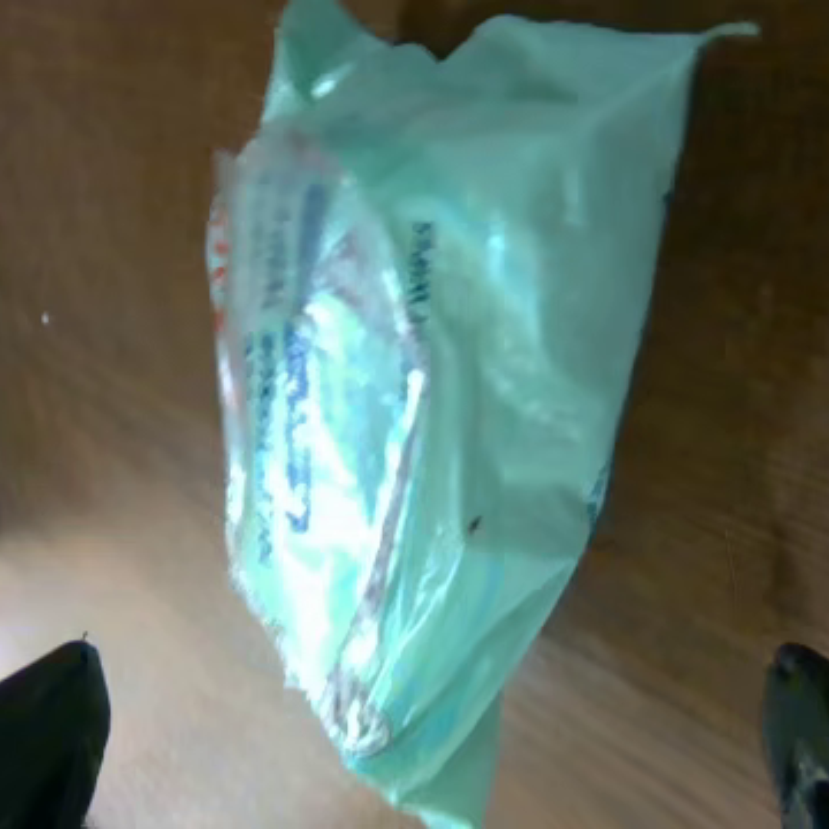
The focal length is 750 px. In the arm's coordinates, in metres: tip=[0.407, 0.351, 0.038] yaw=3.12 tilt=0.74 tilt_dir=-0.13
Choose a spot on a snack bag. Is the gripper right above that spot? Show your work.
Snack bag: pixel (438, 215)
Where the gripper would land: (487, 638)
Offset right in the picture ≈ -0.003 m
Offset up in the picture ≈ 0.058 m
Picture right, in the arm's axes = (cos(yaw), sin(yaw)) = (cos(3.12), sin(3.12)) = (-1.000, 0.022)
Picture up, in the arm's axes = (-sin(yaw), cos(yaw)) = (-0.022, -1.000)
Move = offset right × picture right + offset up × picture up = -0.003 × (-1.000, 0.022) + 0.058 × (-0.022, -1.000) = (0.002, -0.058) m
Target = tip + move = (0.407, 0.351) + (0.002, -0.058) = (0.409, 0.293) m
Distance to move = √(0.002² + (-0.058)²) = 0.058 m
Lined up (within 0.02 m)? 0.058 ≥ 0.02, so no
